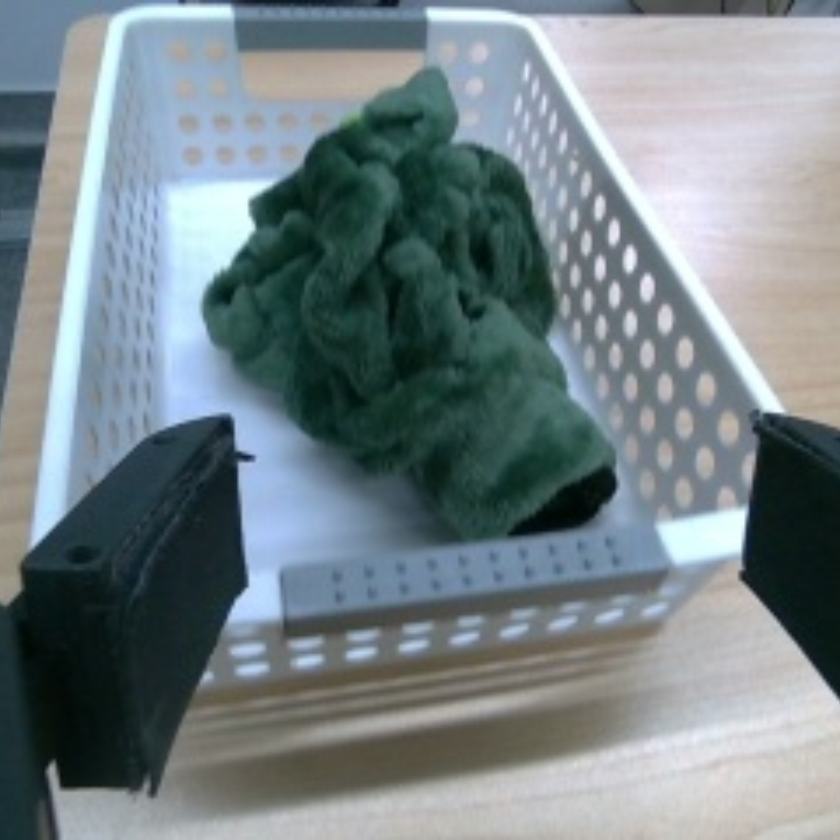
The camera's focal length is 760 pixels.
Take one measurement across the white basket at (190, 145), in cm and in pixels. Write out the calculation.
Actual size ≈ 17.3 cm
Opposite edges: (56, 345), (746, 355)
Size in pixels = √((746 - 56)² + (355 - 345)²) = 690 px
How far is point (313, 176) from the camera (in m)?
0.221
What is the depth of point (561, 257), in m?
0.293
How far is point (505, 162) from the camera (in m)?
0.269
